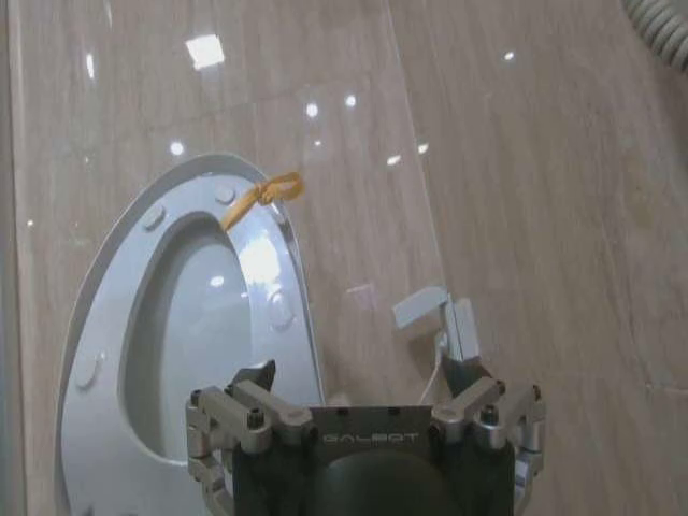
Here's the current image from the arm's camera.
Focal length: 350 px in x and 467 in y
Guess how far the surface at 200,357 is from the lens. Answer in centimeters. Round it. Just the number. 57
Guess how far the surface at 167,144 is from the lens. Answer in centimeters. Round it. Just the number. 94
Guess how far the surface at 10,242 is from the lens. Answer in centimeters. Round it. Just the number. 89
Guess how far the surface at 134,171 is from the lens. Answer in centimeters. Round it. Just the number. 93
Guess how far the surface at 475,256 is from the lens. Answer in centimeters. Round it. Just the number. 60
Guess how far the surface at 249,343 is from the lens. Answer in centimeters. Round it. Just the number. 56
